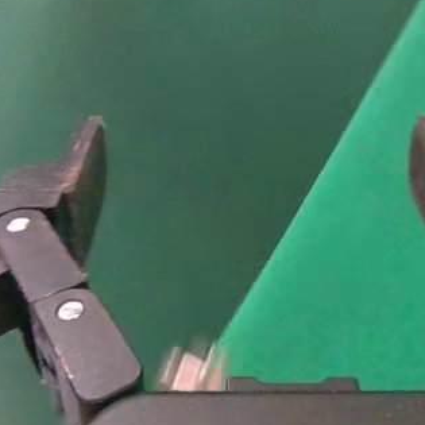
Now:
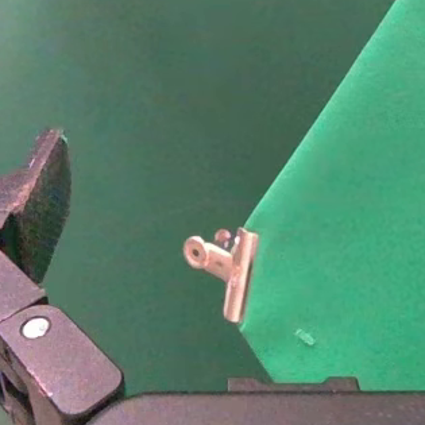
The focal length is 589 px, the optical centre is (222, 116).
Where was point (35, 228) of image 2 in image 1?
on the gripper
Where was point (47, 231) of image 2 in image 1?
on the gripper
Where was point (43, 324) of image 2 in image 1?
on the gripper
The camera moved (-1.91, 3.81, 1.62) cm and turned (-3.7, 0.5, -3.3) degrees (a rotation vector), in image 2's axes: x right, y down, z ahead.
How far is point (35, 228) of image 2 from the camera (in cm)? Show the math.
Match in image 1: it moves with the camera, so can't triangulate
Depth by eye ≈ 12.7 cm
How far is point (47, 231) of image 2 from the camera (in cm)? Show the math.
Match in image 1: it moves with the camera, so can't triangulate
Depth by eye ≈ 13.7 cm
